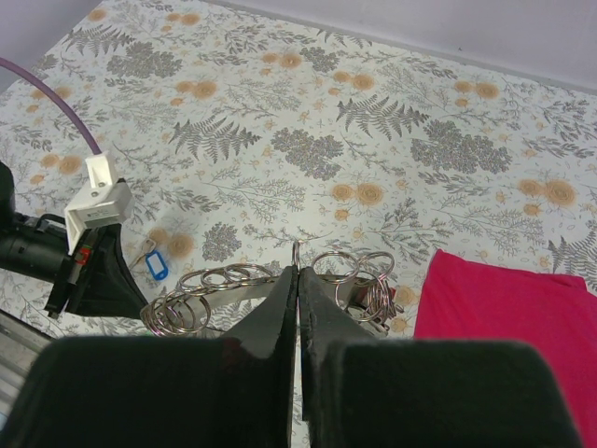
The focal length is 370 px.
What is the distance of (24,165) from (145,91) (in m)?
0.242

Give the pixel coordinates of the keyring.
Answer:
[296,253]

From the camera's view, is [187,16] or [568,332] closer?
[568,332]

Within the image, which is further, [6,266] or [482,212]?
[482,212]

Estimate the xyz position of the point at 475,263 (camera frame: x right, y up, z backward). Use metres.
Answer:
(0.225, -0.046, -0.471)

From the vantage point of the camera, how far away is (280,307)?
98mm

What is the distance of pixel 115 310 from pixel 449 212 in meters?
0.458

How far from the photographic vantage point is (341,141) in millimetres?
598

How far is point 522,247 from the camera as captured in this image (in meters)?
0.499

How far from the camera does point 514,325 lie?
0.436m

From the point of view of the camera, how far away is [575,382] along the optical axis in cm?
40.6

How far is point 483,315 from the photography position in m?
0.441

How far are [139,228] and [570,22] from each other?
2.445 ft

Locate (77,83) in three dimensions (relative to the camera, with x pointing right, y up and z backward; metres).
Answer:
(-0.431, 0.279, -0.695)

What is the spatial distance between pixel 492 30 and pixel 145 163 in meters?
0.640

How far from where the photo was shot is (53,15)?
79.3 cm

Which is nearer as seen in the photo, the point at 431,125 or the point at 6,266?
the point at 6,266

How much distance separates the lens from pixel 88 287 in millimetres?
383
